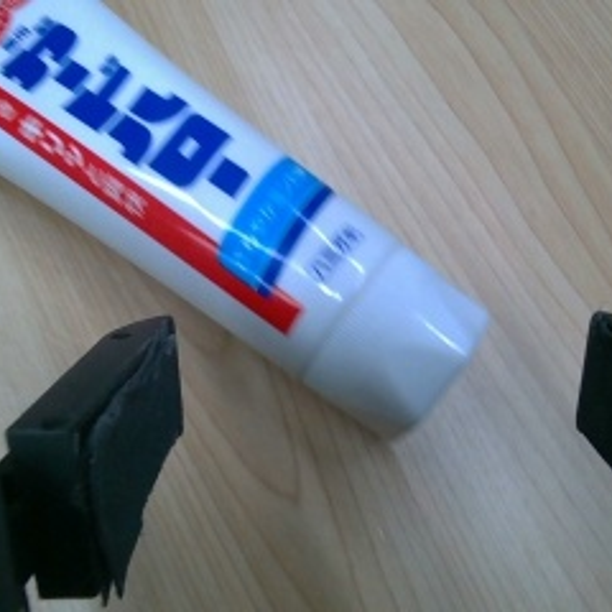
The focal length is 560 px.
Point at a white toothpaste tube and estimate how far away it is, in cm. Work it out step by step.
Pixel: (39, 85)
Edges: (137, 264), (236, 115)
Size in pixels = √((236 - 137)² + (264 - 115)²) = 179 px
Actual size ≈ 4.0 cm
Depth = focal length × actual size / size in pixels = 560 × 4.0 / 179 = 12.5 cm
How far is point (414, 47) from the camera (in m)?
0.18
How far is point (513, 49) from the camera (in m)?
0.19
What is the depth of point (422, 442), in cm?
14.6
